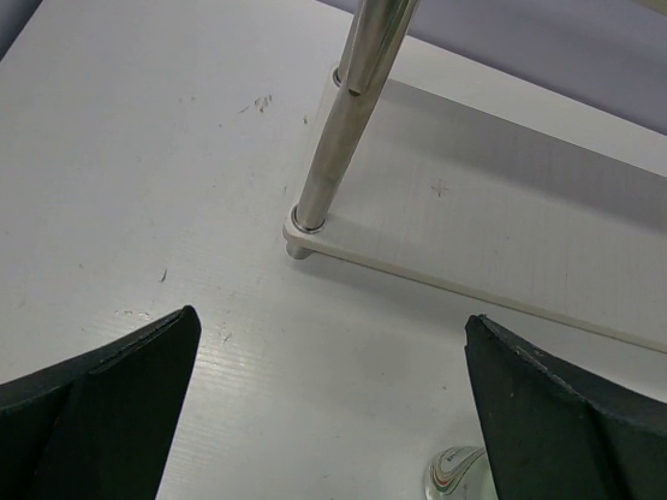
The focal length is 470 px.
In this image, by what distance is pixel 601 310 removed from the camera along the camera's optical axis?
426 millimetres

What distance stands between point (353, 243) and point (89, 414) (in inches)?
12.55

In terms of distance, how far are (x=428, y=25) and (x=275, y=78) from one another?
0.663 feet

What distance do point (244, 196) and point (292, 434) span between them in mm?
226

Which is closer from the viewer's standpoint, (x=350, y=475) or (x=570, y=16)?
(x=350, y=475)

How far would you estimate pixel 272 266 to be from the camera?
44.5 centimetres

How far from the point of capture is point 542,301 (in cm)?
41.7

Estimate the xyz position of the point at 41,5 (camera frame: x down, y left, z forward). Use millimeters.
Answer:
(-250, 299, 497)

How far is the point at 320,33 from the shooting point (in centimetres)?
56.1

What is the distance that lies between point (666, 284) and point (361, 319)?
1.009 ft

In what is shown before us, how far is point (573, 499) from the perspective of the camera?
7.6 centimetres

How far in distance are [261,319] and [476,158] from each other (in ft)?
0.846

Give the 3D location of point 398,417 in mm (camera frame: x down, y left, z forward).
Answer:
(152, -59, 418)

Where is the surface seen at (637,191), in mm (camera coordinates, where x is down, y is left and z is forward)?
(-62, -324, 489)

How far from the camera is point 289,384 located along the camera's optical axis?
409 millimetres

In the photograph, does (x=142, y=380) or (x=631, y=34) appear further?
(x=631, y=34)

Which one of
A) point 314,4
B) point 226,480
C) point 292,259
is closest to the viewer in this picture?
point 226,480

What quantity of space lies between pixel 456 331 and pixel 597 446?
0.402 meters

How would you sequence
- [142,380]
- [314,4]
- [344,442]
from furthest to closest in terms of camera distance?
[314,4], [344,442], [142,380]

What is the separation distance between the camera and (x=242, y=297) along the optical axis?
0.429 meters

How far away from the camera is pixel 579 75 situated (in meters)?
0.578

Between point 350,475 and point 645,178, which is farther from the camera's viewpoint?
point 645,178

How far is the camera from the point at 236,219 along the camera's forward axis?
45.5 cm
